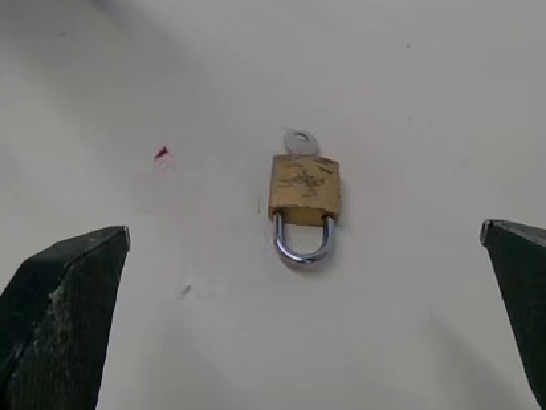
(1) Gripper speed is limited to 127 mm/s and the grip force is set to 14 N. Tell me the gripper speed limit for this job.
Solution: 127 mm/s
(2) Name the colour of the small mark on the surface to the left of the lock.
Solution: Red
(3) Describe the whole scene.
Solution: A small brass-coloured padlock with a silver shackle lies on a scuffed, pale surface, with a key in it. Two dark gripper fingers reach in from the left and right edges of the view.
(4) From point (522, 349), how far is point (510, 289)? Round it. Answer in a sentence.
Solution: They're about 0.01 m apart.
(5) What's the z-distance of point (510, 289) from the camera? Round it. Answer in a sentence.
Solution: It's roughly 0.09 m from the lens.
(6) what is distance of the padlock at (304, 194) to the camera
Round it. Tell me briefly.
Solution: About 0.17 m.
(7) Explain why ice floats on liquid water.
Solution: Ice floats because water expands as it freezes, making ice less dense than liquid water.
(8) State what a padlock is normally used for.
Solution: It is used to fasten things such as gates, lockers or boxes so that they can't be opened without permission.
